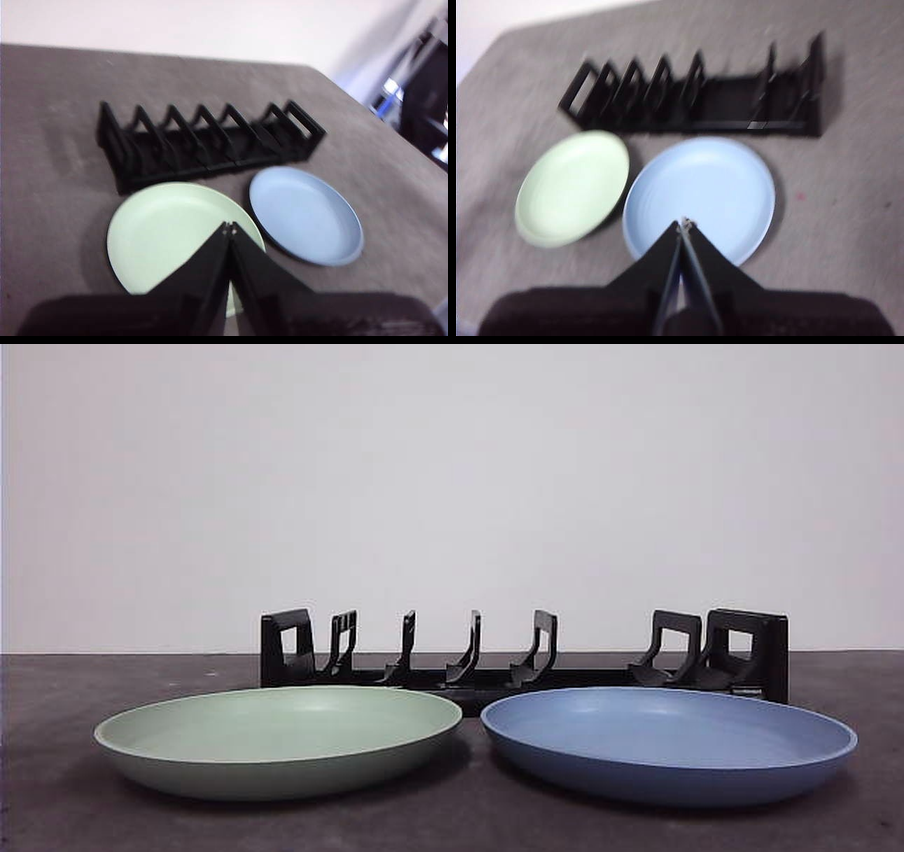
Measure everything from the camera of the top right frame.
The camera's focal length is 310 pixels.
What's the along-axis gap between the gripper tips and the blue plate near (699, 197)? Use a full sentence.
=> Along where the gripper points, the separation between its tips and the blue plate near (699, 197) is 271 mm.
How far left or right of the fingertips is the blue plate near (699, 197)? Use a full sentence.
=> The lateral move that lines the hand up with the blue plate near (699, 197) is 19 mm to the right.
